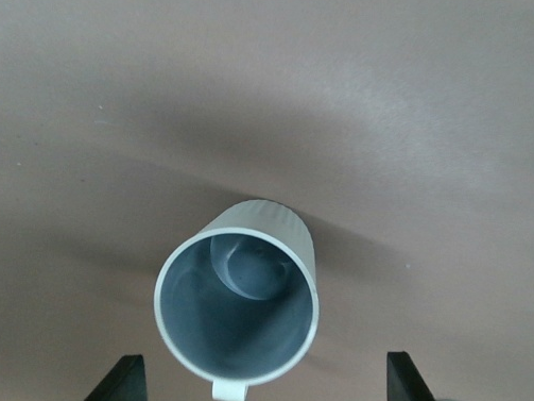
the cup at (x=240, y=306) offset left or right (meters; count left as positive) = 0.024
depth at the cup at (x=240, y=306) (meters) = 0.275
